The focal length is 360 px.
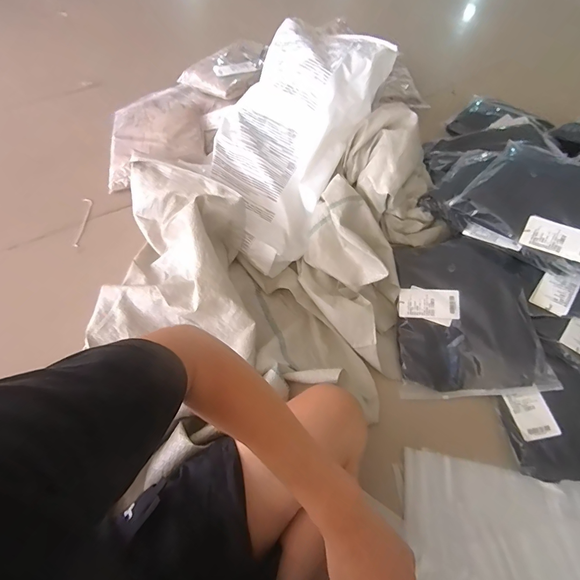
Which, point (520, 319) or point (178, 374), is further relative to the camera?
point (520, 319)

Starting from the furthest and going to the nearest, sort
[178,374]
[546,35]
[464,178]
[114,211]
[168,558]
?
[546,35] > [114,211] > [464,178] > [168,558] > [178,374]

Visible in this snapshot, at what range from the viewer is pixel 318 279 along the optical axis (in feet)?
2.675

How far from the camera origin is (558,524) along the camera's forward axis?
607mm

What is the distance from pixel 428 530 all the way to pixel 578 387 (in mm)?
399

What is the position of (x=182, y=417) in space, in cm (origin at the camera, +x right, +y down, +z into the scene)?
(-18.0, 21.3, 59.3)

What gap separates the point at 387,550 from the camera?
37.3 centimetres

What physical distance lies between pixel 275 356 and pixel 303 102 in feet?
1.923

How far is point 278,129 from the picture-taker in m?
0.872

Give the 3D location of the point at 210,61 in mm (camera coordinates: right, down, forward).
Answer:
(-268, -774, 1202)

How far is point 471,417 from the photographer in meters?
0.692

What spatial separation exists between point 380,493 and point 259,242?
558 millimetres

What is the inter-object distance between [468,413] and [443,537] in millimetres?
222

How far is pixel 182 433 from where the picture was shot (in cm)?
57.8

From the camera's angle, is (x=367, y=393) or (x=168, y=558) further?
(x=367, y=393)

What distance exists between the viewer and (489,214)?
2.473 feet

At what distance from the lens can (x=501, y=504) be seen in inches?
24.39

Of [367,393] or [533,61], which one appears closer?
[367,393]

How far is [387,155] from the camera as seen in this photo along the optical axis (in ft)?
2.570

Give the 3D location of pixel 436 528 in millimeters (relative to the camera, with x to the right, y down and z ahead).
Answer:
(246, 400, 597)

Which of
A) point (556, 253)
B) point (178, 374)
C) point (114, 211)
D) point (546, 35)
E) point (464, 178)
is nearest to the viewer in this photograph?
point (178, 374)

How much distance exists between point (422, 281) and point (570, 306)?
28.9 cm

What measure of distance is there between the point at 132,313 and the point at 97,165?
2.103 feet
